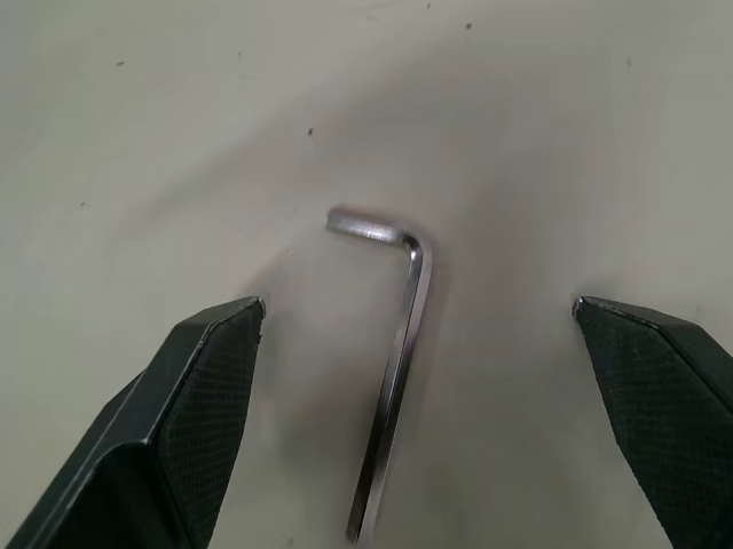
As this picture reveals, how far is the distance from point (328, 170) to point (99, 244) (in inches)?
2.42

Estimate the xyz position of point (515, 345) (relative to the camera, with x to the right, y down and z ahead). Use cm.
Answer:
(3.4, 1.6, 10.0)

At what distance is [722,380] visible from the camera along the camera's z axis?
63 mm

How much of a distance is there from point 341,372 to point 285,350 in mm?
14

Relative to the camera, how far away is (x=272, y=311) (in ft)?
0.342

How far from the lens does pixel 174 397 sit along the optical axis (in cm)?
6.1

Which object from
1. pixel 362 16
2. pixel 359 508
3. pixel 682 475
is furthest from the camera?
pixel 362 16

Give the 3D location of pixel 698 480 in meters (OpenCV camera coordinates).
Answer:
(0.049, 0.030, 0.064)

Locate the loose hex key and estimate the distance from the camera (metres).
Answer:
(401,344), 0.098 metres

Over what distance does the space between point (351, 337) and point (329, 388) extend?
1.2 cm

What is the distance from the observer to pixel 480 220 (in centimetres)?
10.3

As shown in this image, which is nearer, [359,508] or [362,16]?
[359,508]

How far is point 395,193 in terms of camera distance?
10.7cm

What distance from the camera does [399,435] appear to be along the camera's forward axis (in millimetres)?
94

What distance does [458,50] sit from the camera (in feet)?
0.379

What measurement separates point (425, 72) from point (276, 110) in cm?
4.0

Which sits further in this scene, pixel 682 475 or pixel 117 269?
pixel 117 269

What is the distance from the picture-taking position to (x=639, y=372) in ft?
0.249
